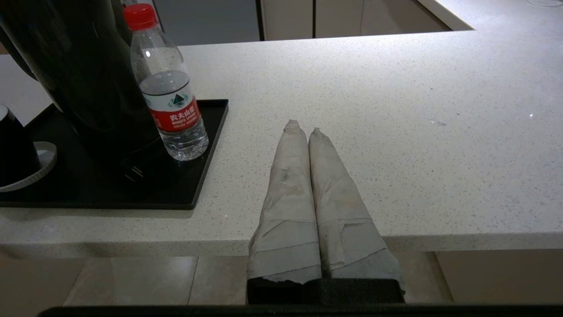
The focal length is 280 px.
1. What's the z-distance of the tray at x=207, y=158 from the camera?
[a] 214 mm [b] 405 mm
[b]
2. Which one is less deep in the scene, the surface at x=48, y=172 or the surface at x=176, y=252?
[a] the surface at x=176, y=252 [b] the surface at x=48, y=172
[a]
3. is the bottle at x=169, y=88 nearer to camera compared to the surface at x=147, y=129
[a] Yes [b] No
[a]
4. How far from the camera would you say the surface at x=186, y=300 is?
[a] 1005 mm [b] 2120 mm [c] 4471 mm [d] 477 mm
[a]
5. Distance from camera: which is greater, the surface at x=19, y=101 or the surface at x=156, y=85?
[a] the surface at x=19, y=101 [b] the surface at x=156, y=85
[a]
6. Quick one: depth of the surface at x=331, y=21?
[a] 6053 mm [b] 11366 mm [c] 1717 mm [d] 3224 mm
[c]
